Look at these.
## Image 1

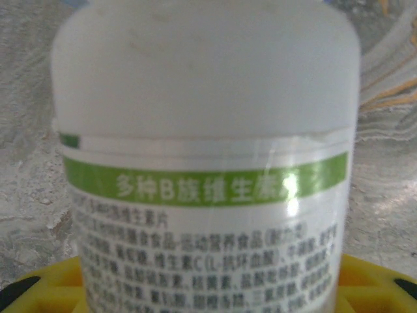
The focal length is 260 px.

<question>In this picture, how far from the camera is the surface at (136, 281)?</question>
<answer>0.047 meters</answer>
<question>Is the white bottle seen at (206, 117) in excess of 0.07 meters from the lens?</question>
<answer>No</answer>
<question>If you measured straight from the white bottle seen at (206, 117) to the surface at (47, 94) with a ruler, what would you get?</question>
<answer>0.132 meters</answer>
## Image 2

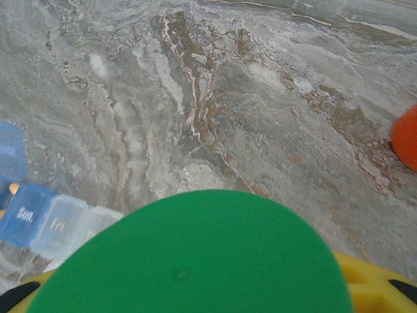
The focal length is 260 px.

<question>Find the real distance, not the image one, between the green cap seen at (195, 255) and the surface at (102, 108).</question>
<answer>0.204 meters</answer>
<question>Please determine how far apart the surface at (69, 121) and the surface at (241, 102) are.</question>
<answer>0.151 meters</answer>
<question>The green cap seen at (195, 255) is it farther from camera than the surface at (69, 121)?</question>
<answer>No</answer>
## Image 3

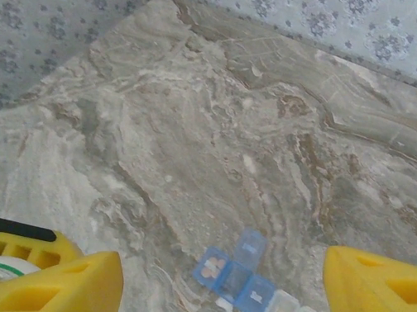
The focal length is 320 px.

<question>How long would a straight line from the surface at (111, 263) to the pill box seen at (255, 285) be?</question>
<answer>0.287 meters</answer>
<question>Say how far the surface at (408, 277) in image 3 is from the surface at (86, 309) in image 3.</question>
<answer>0.072 meters</answer>
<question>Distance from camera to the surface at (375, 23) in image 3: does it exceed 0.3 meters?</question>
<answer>Yes</answer>
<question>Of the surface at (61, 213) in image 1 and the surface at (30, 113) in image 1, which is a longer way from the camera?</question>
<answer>The surface at (61, 213) in image 1</answer>
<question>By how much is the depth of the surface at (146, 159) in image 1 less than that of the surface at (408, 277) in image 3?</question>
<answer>0.027 meters</answer>
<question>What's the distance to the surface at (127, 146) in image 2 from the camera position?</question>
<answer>0.208 meters</answer>
